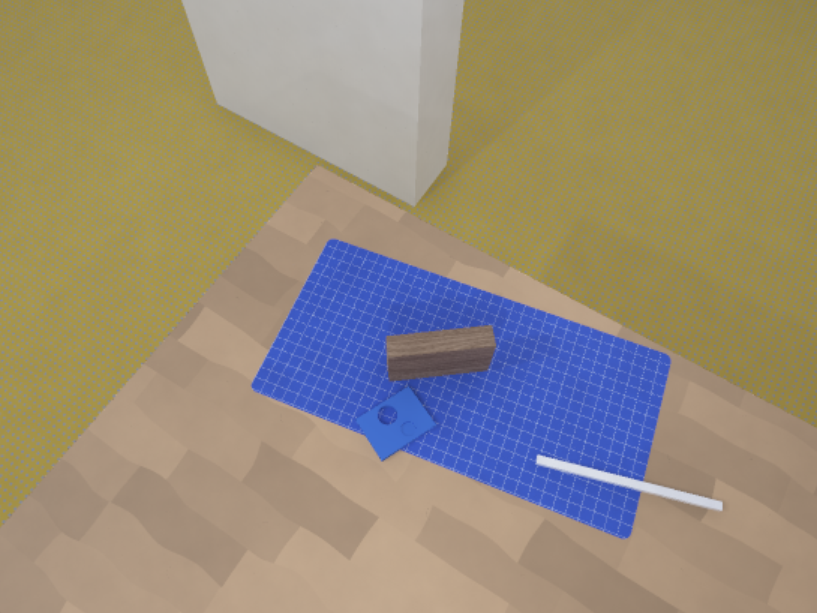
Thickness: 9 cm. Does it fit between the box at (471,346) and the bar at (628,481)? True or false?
True.
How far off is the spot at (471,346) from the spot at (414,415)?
13 cm.
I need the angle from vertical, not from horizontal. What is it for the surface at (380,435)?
89°.
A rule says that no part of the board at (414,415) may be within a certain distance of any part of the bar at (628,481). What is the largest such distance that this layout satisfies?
14 cm.
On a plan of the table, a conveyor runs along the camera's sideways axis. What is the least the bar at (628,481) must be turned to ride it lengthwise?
14°.
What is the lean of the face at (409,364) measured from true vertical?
0°.
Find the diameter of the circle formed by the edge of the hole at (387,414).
3 cm.
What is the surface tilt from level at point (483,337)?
1°.
